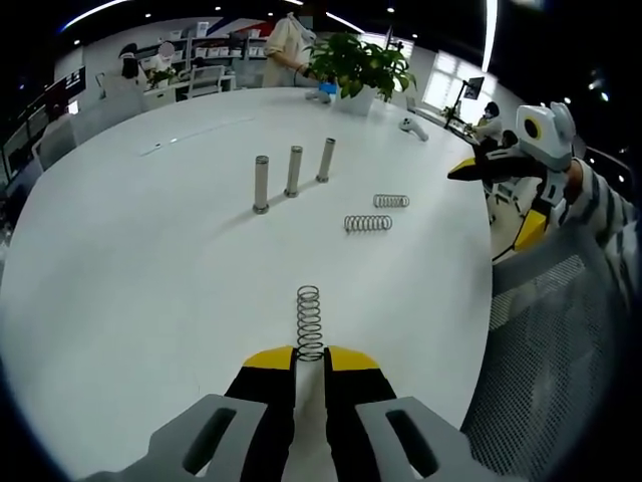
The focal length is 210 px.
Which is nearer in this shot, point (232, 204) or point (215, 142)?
point (232, 204)

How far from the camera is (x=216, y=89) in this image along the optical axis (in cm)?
208.0

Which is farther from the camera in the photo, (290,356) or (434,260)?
(434,260)

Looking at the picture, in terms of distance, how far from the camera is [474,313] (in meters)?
0.17

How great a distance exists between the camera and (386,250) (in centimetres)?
20.5

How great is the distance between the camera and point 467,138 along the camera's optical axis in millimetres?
2138

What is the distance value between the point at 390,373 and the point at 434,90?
5.73 m

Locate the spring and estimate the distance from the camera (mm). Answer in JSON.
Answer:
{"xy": [309, 321], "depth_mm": 143}

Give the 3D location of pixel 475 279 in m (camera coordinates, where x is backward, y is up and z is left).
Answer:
(-0.202, -0.036, -0.194)

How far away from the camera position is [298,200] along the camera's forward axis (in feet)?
0.77

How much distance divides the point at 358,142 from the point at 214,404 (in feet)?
1.60

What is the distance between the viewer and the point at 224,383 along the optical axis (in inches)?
4.08

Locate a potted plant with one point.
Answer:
(360, 67)

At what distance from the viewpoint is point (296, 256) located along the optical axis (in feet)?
0.59

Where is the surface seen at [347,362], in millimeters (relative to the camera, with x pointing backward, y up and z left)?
(-88, -52, -15)

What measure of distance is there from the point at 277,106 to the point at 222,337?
69.0cm

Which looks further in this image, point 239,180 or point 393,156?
point 393,156

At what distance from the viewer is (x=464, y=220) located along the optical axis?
0.29 meters

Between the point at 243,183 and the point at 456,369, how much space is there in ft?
0.97
